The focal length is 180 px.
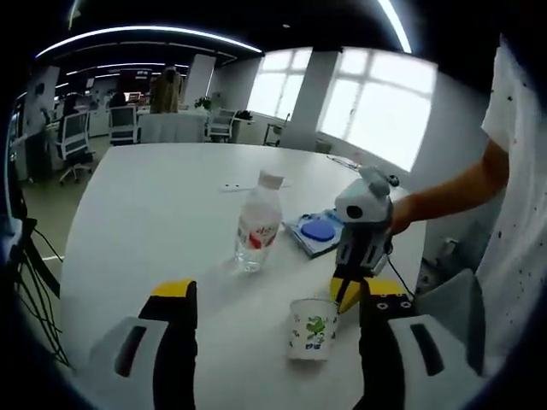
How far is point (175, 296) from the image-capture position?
72 mm

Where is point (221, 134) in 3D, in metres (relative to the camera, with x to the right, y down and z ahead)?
(-1.072, -1.303, 3.126)

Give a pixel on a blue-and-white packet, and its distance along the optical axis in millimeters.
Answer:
(317, 232), 444 millimeters

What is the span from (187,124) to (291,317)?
1168 millimetres

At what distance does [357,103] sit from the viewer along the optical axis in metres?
2.319

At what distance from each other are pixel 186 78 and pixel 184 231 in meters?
6.075

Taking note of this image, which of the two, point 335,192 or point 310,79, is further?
point 310,79

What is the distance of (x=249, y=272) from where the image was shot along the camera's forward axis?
0.294 meters

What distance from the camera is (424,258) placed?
6.048 ft

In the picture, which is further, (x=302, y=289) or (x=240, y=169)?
(x=240, y=169)

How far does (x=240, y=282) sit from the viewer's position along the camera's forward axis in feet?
0.890

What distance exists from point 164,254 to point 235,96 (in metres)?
5.466

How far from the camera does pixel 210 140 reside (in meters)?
3.121

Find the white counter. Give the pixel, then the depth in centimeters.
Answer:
(154,214), 33.8 centimeters

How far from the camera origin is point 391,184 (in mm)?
1523

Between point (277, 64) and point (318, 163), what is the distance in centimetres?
363.1

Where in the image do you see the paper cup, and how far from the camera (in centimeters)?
(308, 329), 17.3 centimeters

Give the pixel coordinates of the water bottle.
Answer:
(255,224)

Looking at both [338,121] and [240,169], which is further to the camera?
[338,121]

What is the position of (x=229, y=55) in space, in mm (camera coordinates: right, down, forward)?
(-1520, -4583, 4051)

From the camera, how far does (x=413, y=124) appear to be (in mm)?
1766
